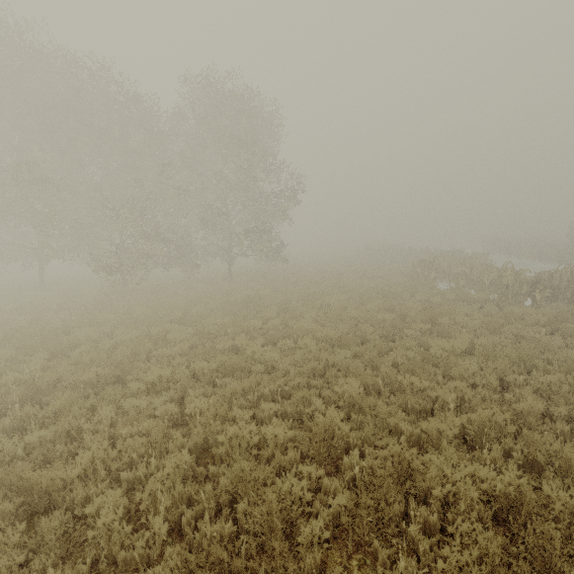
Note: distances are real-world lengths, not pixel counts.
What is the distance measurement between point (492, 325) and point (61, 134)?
23.3 m

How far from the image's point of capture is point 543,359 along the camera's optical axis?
8506 mm

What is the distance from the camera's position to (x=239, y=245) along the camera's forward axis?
21.6 m

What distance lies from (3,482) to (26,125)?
2217cm

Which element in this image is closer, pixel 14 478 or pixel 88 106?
pixel 14 478

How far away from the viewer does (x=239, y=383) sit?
7359mm

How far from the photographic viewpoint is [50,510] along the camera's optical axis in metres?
4.72

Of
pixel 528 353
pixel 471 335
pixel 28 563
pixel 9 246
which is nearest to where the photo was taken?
pixel 28 563

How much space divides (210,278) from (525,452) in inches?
856

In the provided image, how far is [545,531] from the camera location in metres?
3.43

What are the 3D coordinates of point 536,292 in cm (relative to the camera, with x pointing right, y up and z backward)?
(1059, -23, -1336)

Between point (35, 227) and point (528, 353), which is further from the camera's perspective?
point (35, 227)

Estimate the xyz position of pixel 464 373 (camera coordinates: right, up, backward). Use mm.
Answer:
(4158, -2021, -7444)

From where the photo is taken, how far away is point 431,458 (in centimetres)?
491

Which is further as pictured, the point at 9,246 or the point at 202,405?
the point at 9,246

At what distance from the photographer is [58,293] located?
20064 mm

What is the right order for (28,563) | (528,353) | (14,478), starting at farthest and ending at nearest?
(528,353) → (14,478) → (28,563)

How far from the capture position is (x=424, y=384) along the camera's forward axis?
22.4 ft

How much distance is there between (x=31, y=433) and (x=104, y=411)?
1695 millimetres

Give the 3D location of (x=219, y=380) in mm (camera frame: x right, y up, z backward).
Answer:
(-1656, -2302, -7888)

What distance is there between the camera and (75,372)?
27.6 feet
